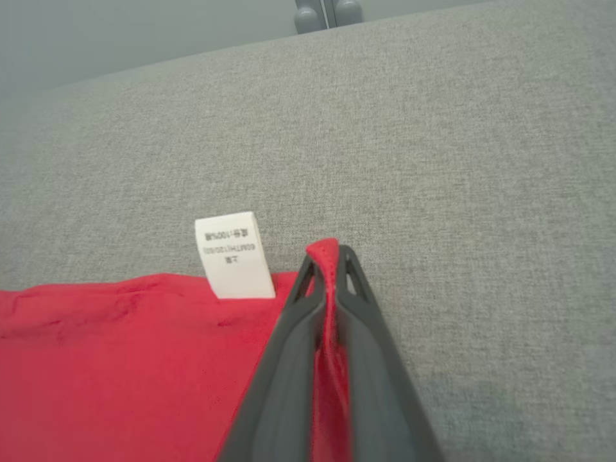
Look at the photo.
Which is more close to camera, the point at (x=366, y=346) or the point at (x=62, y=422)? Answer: the point at (x=366, y=346)
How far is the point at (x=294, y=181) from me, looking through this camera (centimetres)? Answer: 17.4 centimeters
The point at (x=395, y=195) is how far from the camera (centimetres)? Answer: 15.5 centimeters
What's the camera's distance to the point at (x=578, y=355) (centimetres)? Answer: 11.0 centimeters
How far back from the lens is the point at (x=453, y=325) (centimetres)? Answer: 12.4 centimeters
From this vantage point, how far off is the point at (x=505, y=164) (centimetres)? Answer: 14.9 centimeters
